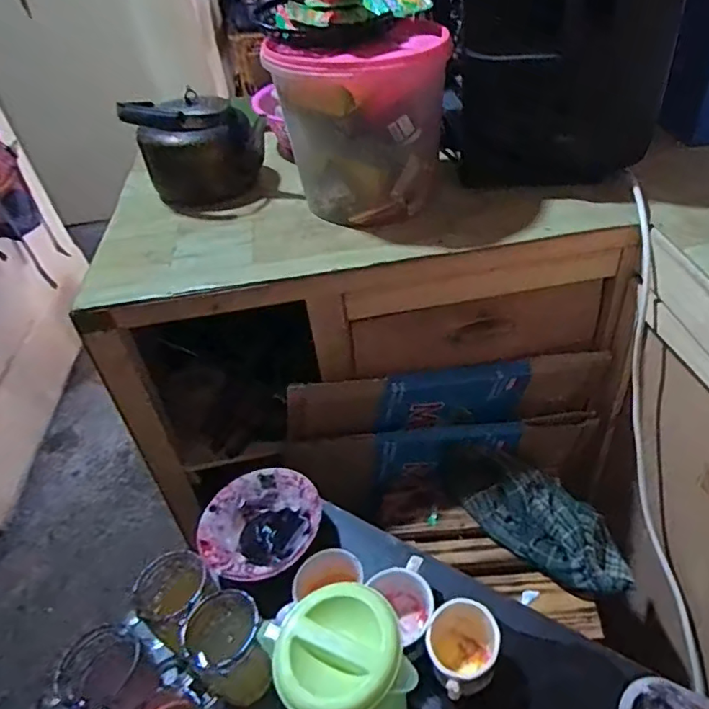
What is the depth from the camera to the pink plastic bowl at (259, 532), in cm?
77.1
